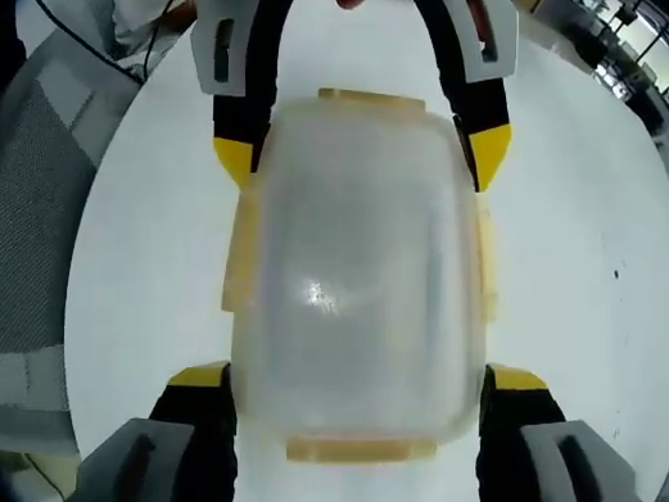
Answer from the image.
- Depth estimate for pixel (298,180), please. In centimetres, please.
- Roughly 15.4 centimetres from the viewpoint.
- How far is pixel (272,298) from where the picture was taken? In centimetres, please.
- The depth is 14.3 centimetres.
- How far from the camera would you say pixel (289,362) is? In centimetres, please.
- Close to 13.4 centimetres.
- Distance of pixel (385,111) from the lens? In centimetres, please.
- Depth: 16.1 centimetres.
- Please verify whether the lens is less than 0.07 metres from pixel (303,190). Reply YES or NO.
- NO
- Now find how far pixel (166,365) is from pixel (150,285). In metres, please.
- Best guess: 0.060 metres.
